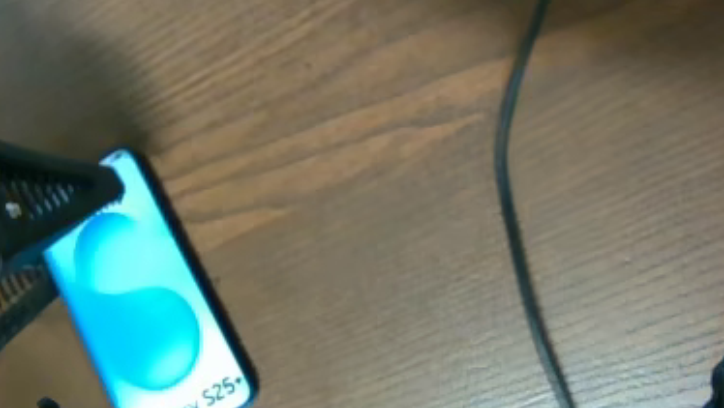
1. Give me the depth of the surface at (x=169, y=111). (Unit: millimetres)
Approximately 349 millimetres.
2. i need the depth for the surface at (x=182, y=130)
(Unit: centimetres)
Approximately 34.5 centimetres.
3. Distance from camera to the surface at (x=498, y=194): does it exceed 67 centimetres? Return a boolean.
False
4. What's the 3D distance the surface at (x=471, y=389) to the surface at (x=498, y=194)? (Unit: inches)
Approximately 3.5 inches.
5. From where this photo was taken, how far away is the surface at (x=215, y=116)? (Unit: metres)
Approximately 0.337 metres.
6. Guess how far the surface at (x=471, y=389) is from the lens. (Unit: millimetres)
Approximately 281 millimetres.
